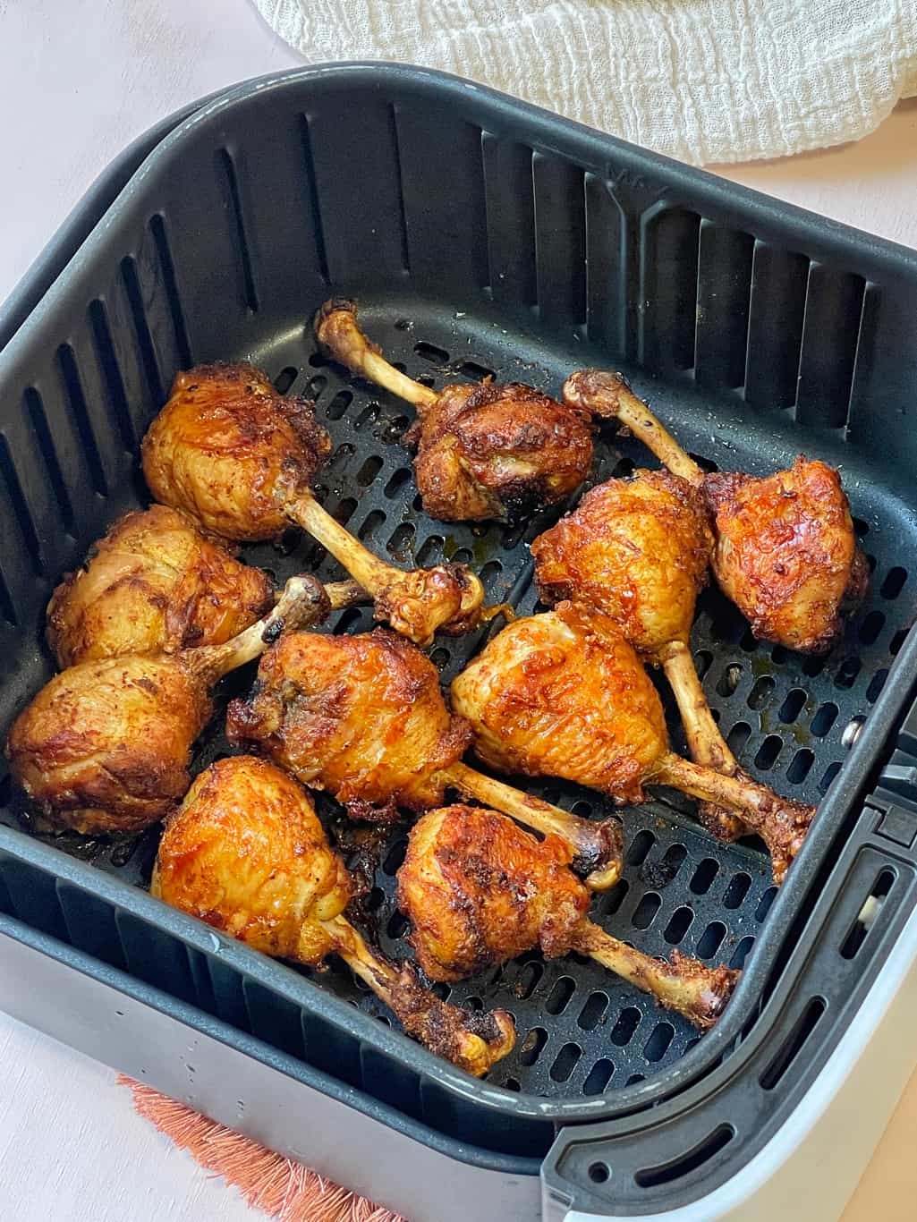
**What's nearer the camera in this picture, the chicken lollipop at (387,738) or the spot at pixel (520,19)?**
The chicken lollipop at (387,738)

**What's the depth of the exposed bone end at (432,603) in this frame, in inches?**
Approximately 26.1 in

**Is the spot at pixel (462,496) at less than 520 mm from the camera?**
No

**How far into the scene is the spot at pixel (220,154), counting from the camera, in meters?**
Approximately 0.704 m

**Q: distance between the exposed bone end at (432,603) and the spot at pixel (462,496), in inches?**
Approximately 1.9 in

